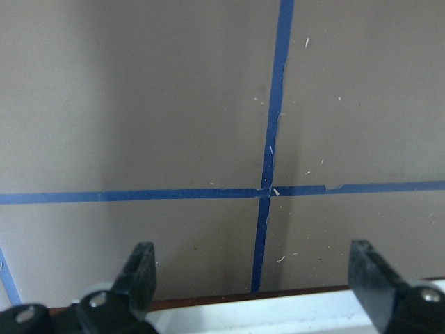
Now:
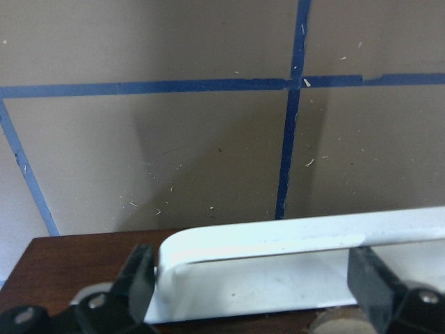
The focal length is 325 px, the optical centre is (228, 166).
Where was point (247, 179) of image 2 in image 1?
[222, 274]
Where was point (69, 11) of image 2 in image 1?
[58, 133]
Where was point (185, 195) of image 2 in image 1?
[160, 289]
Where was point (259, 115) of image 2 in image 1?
[232, 219]
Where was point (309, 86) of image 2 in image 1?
[278, 195]
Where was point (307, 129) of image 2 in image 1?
[278, 230]
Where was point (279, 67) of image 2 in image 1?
[251, 180]
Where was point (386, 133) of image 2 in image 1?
[349, 232]
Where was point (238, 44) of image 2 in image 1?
[213, 161]
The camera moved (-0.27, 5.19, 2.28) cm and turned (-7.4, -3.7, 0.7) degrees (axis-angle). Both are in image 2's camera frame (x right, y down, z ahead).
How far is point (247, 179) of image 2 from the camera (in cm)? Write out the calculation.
Match in image 1: (222, 274)
Lens distortion: small
Corrected for the turn = (222, 274) rotated by (7.4, 3.7, -0.7) degrees = (244, 229)
Parallax in y = 229 - 179 = 50 px
Pixels from centre = 229 - 166 = 63 px
Depth = (focal length * move down - pixels from centre * move ahead) / parallax = (325 * 5.19 - 63 * 2.28) / 50 = (1686.75 - 143.64) / 50 = 1543.11 / 50 = 30.9 cm
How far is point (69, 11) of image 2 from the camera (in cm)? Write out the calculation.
Match in image 1: (58, 133)
Lens distortion: small
Corrected for the turn = (58, 133) rotated by (7.4, 3.7, -0.7) degrees = (80, 93)
Parallax in y = 93 - 11 = 82 px
Pixels from centre = 93 - 166 = -73 px
Depth = (focal length * move down - pixels from centre * move ahead) / parallax = (325 * 5.19 - (-73) * 2.28) / 82 = (1686.75 - (-166.44)) / 82 = 1853.19 / 82 = 22.6 cm
